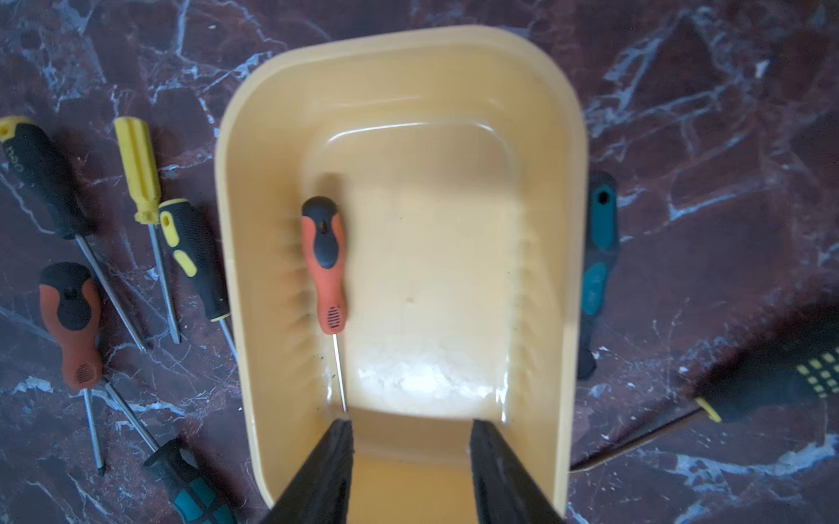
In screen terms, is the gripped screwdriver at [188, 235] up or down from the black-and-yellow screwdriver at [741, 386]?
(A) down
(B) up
B
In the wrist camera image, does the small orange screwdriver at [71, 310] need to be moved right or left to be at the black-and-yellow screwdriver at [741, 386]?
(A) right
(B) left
A
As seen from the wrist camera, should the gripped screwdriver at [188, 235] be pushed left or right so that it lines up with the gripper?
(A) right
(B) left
A
